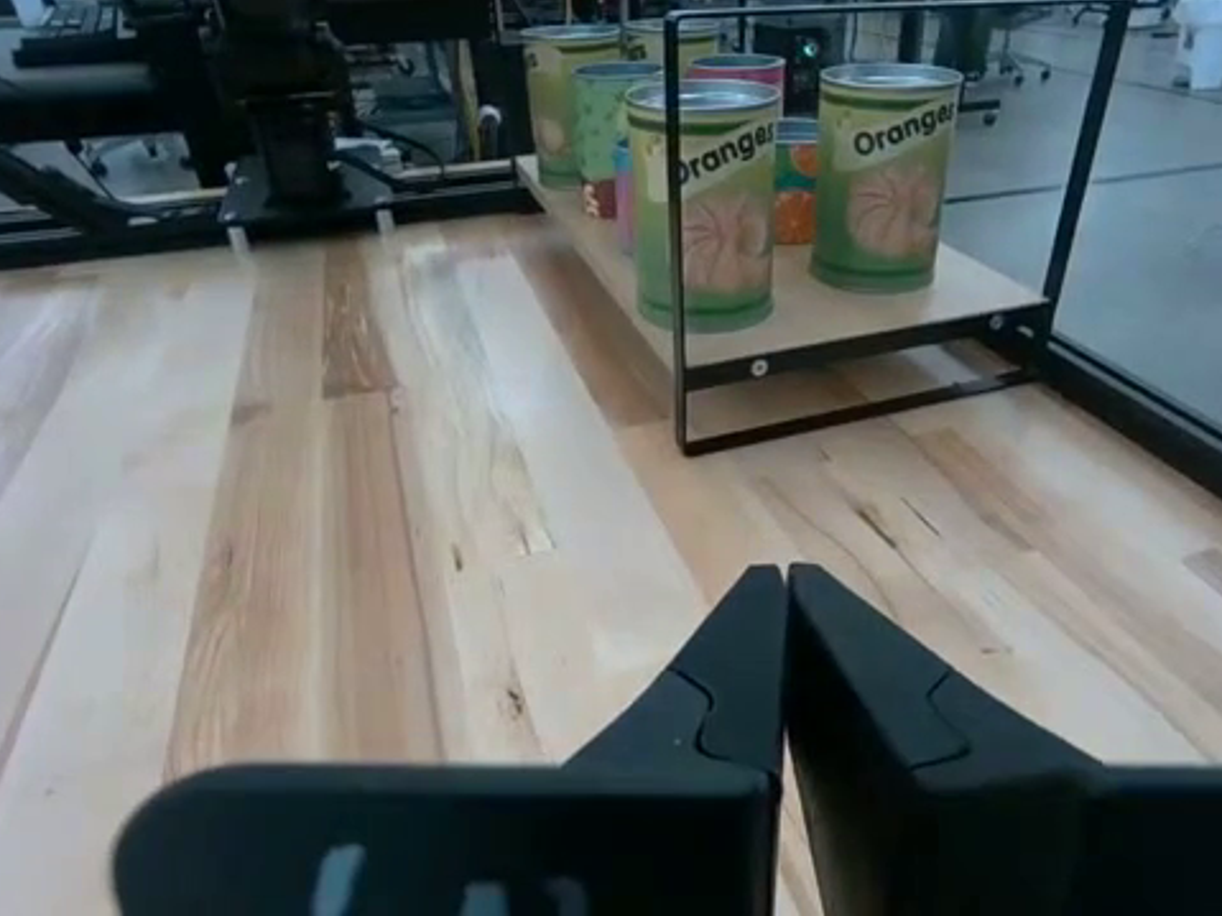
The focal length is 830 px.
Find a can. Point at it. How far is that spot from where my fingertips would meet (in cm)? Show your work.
Where the fingertips would meet: at (783, 604), depth ≈ 10.9 cm
Can: at (883, 100), depth ≈ 38.3 cm
Ahead = object depth - fingertip depth = 38.3 - 10.9 = 27.4 cm
Right of the fingertips ≈ 7.3 cm
Down from the fingertips ≈ -18.6 cm
Straight-line distance = sqrt(ahead^2 + right^2 + down^2) = sqrt(27.4^2 + 7.3^2 + (-18.6)^2) = 33.9 cm
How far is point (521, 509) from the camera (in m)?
0.35
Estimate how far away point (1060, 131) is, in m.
4.37
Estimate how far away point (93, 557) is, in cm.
32.7
